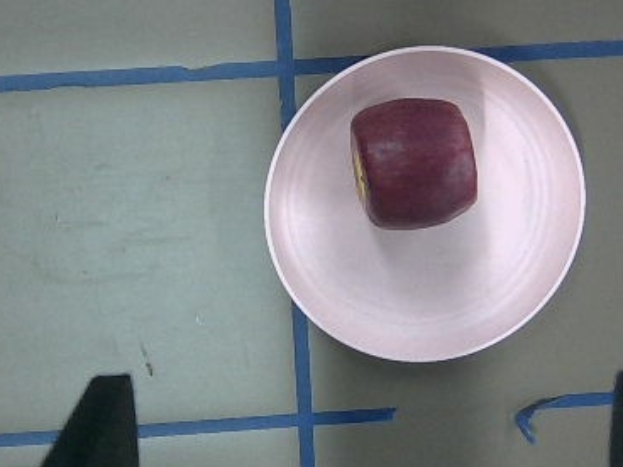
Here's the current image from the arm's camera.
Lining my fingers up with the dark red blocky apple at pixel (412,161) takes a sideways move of 3cm to the right.
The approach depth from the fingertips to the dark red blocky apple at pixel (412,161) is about 27cm.
